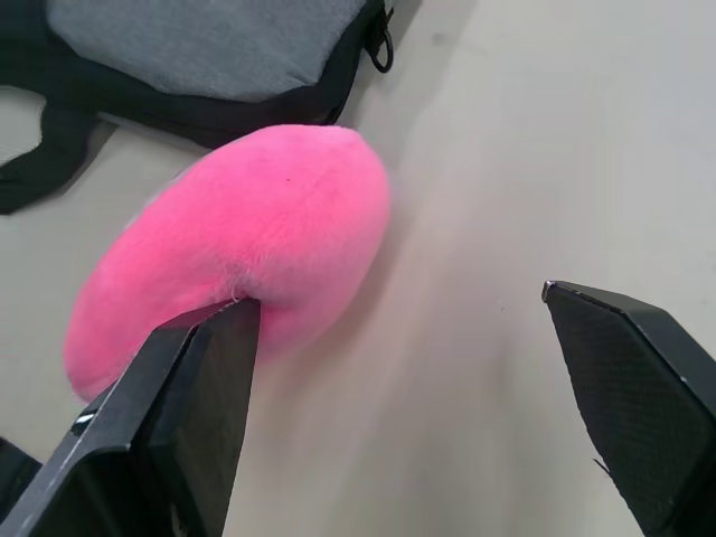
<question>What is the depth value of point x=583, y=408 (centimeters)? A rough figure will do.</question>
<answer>Approximately 9 cm.</answer>
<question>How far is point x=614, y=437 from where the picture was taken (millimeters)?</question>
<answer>Approximately 76 mm.</answer>
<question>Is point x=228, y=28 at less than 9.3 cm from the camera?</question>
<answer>No.</answer>
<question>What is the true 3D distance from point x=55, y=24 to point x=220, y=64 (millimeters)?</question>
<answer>Approximately 79 mm.</answer>
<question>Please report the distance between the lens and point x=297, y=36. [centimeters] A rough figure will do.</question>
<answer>Approximately 17 cm.</answer>
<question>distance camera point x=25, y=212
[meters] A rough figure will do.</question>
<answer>Approximately 0.21 m.</answer>
